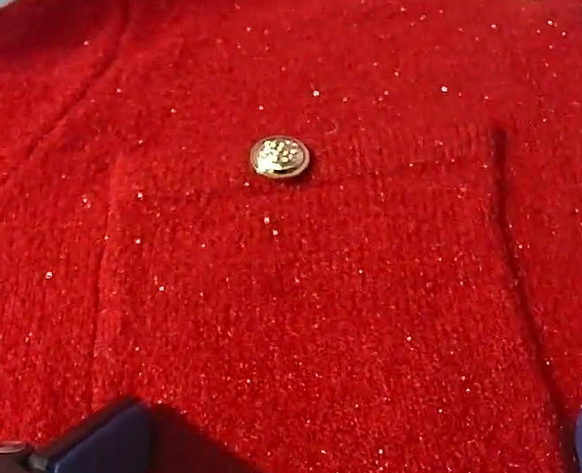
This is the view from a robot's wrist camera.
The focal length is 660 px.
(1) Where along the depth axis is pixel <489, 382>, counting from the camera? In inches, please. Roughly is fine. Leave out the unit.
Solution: 6
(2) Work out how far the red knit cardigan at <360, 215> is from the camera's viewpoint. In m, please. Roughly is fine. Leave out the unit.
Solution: 0.19
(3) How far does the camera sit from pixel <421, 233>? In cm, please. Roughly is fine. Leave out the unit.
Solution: 18
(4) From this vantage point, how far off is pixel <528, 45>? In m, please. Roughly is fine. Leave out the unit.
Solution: 0.23
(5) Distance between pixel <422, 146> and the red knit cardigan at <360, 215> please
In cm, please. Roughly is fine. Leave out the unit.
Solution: 3
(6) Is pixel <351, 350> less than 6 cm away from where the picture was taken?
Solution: no
